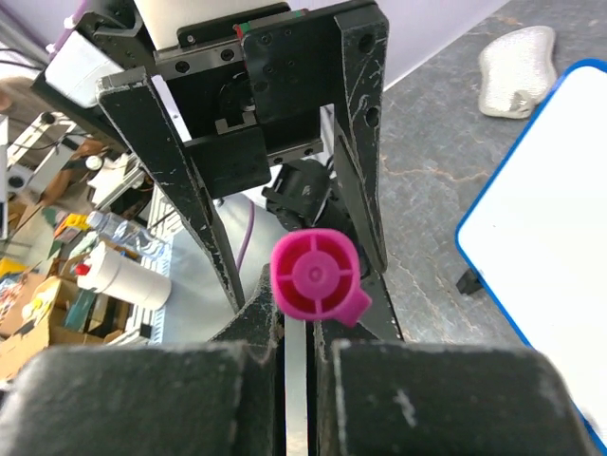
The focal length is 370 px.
Using depth, how far is the point at <289, 393> from the point at <194, 332>? No need to be exact. Don't use digits.

Two hundred sixty millimetres.

Measure how far the point at <407, 101> and the point at <386, 289> are from each other. No need to be exact. Don't use digits.

Three hundred thirty millimetres.

Estimate how far the point at <238, 27> lies from the point at <600, 322> in the physical scene. No need to be exact. Don't use digits.

Three hundred twenty-one millimetres.

If I'm looking through this camera, how far away is the point at <593, 242>? No need to be exact. Don't use digits.

Two hundred eighty-four millimetres.

hey which is further back, the point at <600, 322> or the point at <194, 332>

The point at <194, 332>.

What depth would a depth sensor at the camera report for the point at <238, 27>? No need to be exact. Don't use digits.

One hundred fifty-two millimetres.

What's the camera depth reading for the point at <289, 393>? No need to be exact. Don't use digits.

Four hundred ninety-one millimetres.

